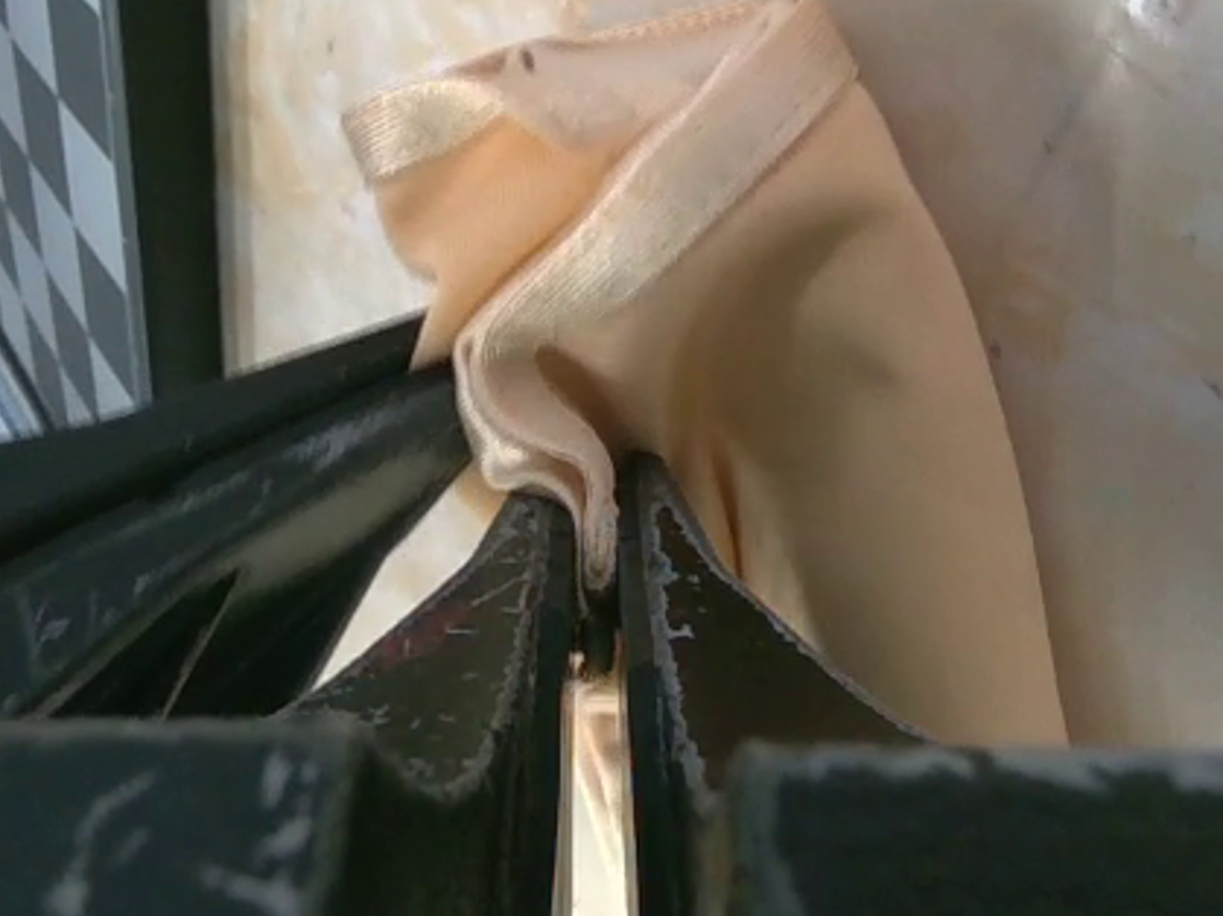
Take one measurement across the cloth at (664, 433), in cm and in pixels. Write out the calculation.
Actual span ≈ 5.0 cm
Edges: (496, 489), (975, 330)
Span in pixels = sqrt((975 - 496)^2 + (489 - 330)^2) = 505 px
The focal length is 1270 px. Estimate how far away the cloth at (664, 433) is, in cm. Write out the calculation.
Depth = focal length * actual span / span in pixels = 1270 * 5.0 / 505 = 12.6 cm
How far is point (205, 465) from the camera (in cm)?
12.0
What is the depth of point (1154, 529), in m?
0.115
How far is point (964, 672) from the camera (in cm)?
12.6
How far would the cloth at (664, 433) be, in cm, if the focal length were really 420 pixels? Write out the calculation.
Depth = focal length * actual span / span in pixels = 420 * 5.0 / 505 = 4.2 cm
